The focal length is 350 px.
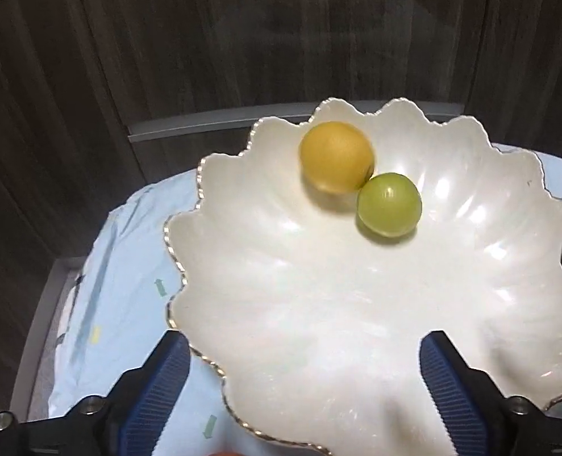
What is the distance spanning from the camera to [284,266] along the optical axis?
25.5cm

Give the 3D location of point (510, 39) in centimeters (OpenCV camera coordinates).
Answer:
(35.2, -30.4, 40.2)

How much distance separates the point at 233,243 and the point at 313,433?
0.14 metres

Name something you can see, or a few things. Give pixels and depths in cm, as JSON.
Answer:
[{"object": "pale blue cloth", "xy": [109, 266], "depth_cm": 26.9}]

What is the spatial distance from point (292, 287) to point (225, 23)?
0.39 metres

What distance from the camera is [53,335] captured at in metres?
0.76

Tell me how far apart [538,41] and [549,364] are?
525mm

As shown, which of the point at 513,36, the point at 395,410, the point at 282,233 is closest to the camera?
the point at 395,410

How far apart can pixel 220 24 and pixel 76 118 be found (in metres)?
0.31

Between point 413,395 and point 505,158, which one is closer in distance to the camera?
point 413,395

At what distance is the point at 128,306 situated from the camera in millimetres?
244

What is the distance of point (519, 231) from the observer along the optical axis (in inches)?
9.08

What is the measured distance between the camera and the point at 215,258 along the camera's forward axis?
0.23m

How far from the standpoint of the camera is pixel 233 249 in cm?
24.1

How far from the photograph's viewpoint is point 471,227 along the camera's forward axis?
0.851 feet

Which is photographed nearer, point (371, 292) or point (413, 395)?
point (413, 395)

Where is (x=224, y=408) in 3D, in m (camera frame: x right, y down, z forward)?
(-0.036, 0.109, 0.190)

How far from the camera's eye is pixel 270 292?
239mm
